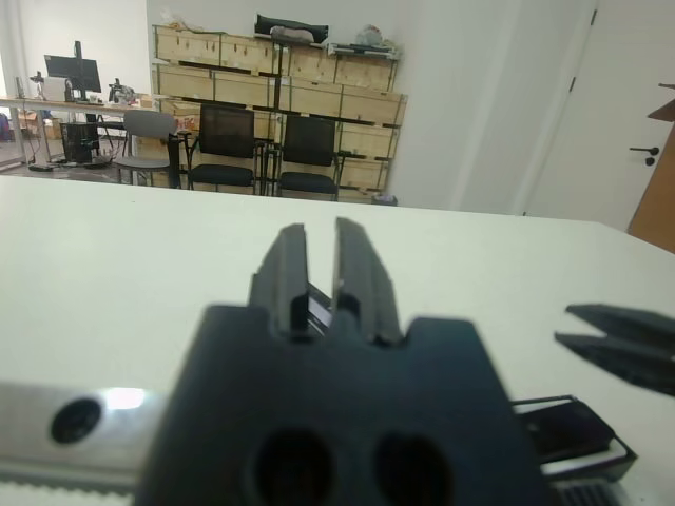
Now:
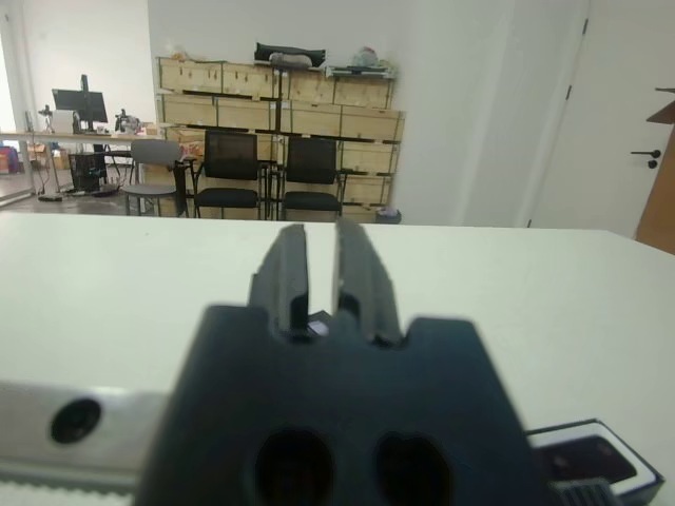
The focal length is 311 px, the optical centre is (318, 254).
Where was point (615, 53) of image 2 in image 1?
[621, 46]
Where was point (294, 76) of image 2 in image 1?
[295, 52]
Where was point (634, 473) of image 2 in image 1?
[606, 448]
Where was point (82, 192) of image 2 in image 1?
[74, 163]
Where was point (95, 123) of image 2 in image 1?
[88, 92]
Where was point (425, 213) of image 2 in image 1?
[421, 200]
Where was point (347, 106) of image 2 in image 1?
[348, 87]
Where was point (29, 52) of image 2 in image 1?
[22, 16]
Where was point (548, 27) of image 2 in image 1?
[557, 16]
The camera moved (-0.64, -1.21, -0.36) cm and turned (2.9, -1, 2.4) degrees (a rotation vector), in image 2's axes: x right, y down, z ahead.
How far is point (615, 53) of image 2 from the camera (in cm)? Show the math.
Match in image 1: (621, 46)
Lens distortion: too large to triangulate
Estimated depth ≈ 203.1 cm
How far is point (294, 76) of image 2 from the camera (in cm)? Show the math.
Match in image 1: (295, 52)
Lens distortion: small
Without the rotation = (295, 52) rotated by (-2.9, 1, -2.4) degrees = (293, 75)
Disparity in x = 293 - 294 = -1 px, too small to triangulate
Estimated depth ≈ 257.6 cm
